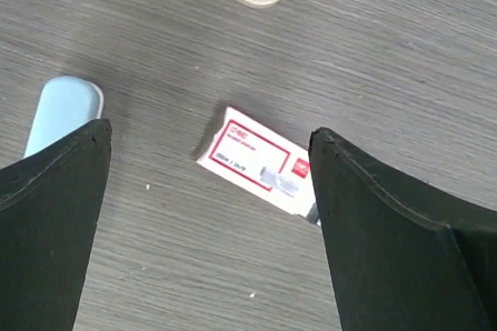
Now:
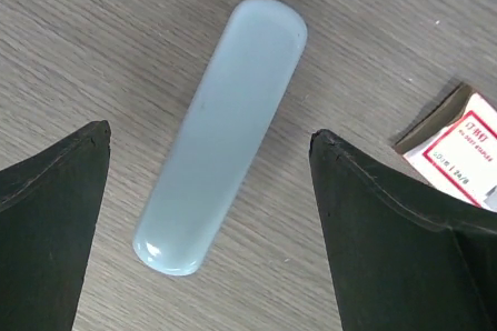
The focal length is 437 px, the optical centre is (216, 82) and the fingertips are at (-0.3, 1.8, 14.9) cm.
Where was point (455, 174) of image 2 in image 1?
[235, 166]
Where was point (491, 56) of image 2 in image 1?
[238, 81]
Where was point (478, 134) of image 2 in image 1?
[240, 134]
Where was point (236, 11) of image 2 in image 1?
[42, 89]
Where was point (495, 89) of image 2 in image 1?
[248, 102]
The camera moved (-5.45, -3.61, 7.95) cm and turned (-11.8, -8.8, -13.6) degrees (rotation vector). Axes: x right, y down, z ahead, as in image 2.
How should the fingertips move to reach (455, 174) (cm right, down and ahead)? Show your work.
Same point in image 1: (235, 166)
Lens distortion: small
Corrected for the turn = (235, 166) rotated by (11.8, 8.8, 13.6) degrees = (292, 86)
Disparity in x = 292 − 455 = -163 px
Pixels from centre = 292 − 216 = 76 px
Depth = (focal length × move right − pixels from centre × move ahead) ÷ disparity = (437 × (-5.45) − 76 × 7.95) ÷ (-163) = (-2381.65 − 604.2) ÷ (-163) = -2985.85 ÷ (-163) = 18.3 cm
Right of the camera = (x − centre x) × depth ÷ focal length = (455 − 216) × 18.3 ÷ 437 = 10.0 cm
Down from the camera = (y − centre y) × depth ÷ focal length = (174 − 82) × 18.3 ÷ 437 = 3.9 cm
From the fingertips = (right, down, depth) − fingertips = (10.0, 3.9, 18.3) − (-0.3, 1.8, 14.9) = (10.3, 2.1, 3.4) cm
Between the fingers? no
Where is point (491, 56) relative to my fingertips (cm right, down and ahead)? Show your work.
Same point in image 1: (238, 81)
Lens distortion: small
Corrected for the turn = (238, 81) rotated by (11.8, 8.8, 13.6) degrees = (318, 3)
Disparity in x = 318 − 491 = -173 px
Pixels from centre = 318 − 216 = 102 px
Depth = (focal length × move right − pixels from centre × move ahead) ÷ disparity = (437 × (-5.45) − 102 × 7.95) ÷ (-173) = (-2381.65 − 810.9) ÷ (-173) = -3192.55 ÷ (-173) = 18.5 cm
Right of the camera ≈ 11.9 cm
Down from the camera ≈ -1.1 cm
From the fingertips = (right, down, depth) − fingertips = (11.9, -1.1, 18.5) − (-0.3, 1.8, 14.9) = (12.2, -2.9, 3.6) cm
Between the fingers? no
